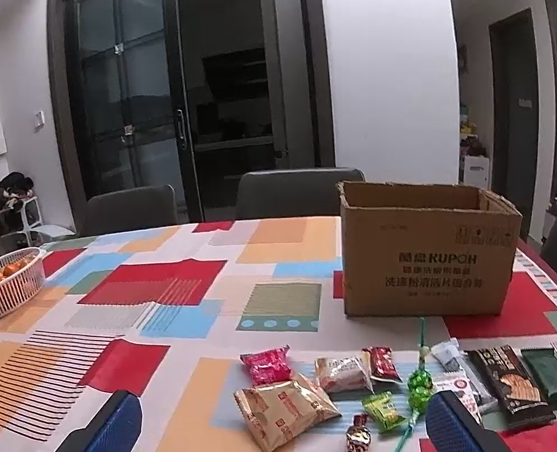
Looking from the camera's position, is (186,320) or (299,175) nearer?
(186,320)

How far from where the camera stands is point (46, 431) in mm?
262

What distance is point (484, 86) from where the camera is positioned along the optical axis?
10.195 ft

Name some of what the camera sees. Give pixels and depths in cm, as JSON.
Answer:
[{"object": "gold packet", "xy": [284, 410], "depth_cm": 26.2}, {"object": "pink packet", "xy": [267, 364], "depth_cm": 32.4}, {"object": "open cardboard box", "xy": [428, 264], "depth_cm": 39.3}]

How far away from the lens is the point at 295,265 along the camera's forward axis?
1.989ft

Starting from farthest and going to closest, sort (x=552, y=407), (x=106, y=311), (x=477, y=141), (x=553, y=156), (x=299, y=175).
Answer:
(x=477, y=141) → (x=553, y=156) → (x=299, y=175) → (x=106, y=311) → (x=552, y=407)

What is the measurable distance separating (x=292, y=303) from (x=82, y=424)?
326 mm

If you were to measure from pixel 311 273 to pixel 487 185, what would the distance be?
11.685 feet

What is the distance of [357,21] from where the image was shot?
1333 millimetres

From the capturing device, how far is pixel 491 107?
3021 mm

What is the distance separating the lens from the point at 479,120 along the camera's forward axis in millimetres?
3350

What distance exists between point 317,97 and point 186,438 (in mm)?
1469

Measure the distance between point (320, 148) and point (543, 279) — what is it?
3.924ft

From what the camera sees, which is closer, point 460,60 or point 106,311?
point 106,311

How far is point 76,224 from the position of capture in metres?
1.901

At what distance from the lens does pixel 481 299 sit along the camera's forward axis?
39.4cm

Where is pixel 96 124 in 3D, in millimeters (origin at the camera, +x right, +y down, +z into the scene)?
(-1066, -653, 1796)

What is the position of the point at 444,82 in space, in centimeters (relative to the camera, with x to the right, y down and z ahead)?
(74.0, -69.9, 136.1)
